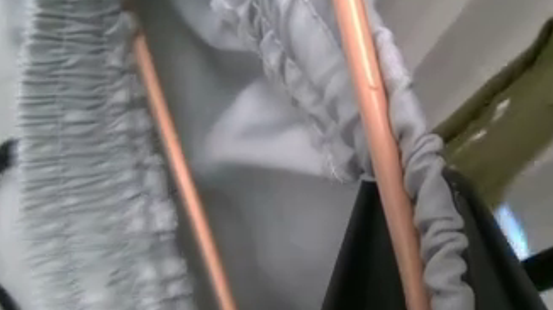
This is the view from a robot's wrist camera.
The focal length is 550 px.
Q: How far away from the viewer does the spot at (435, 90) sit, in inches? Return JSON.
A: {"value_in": 52.6}
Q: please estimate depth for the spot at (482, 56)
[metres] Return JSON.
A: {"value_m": 1.183}
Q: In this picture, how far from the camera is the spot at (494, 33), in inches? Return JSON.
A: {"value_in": 44.4}
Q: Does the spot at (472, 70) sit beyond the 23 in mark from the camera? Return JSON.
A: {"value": true}
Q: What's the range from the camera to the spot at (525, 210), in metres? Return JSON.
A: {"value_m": 1.336}
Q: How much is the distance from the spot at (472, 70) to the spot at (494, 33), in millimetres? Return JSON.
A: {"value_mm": 117}
